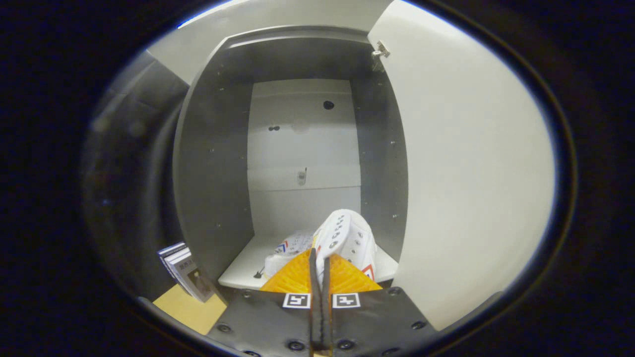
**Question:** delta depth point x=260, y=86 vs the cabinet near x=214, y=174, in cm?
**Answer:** Estimated 18.2 cm.

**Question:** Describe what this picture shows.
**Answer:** A wide-angle view shows a gripper with orange fingers in front of an open cabinet with dark side walls, with white items near its bottom and a pale door swung open on the right.

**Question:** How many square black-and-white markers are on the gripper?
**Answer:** There are two square markers on the gripper.

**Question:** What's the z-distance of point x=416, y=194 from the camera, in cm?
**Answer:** I'd estimate 21.1 cm.

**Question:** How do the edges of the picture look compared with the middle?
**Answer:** Very dark, almost black

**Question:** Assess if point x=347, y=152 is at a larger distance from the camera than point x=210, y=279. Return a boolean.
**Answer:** true

